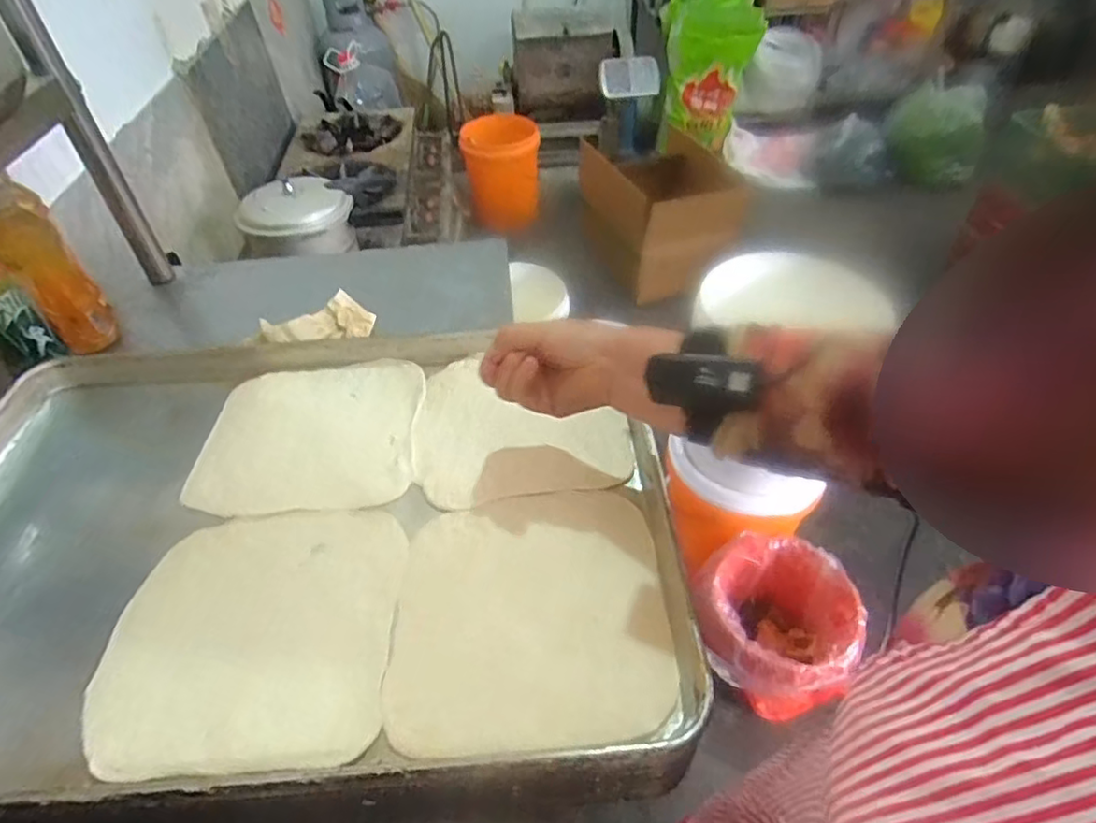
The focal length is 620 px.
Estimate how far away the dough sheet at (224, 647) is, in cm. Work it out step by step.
Edge pixels: (104, 649), (389, 649)
Actual span: about 20.3 cm
Span in the image = 389 - 104 = 285 px
Depth = focal length * actual span / span in the image = 620 * 20.3 / 285 = 44.2 cm
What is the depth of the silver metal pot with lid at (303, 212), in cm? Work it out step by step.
Edge pixels: (234, 219), (352, 210)
Actual span: about 30.7 cm
Span in the image = sqrt((352 - 234)^2 + (219 - 210)^2) = 118 px
Depth = focal length * actual span / span in the image = 620 * 30.7 / 118 = 161.3 cm
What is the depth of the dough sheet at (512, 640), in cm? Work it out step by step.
Edge pixels: (384, 674), (679, 674)
Actual span: about 21.3 cm
Span in the image = 679 - 384 = 295 px
Depth = focal length * actual span / span in the image = 620 * 21.3 / 295 = 44.8 cm
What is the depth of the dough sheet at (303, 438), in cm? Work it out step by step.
Edge pixels: (183, 485), (414, 468)
Actual span: about 21.4 cm
Span in the image = sqrt((414 - 183)^2 + (485 - 468)^2) = 232 px
Depth = focal length * actual span / span in the image = 620 * 21.4 / 232 = 57.2 cm
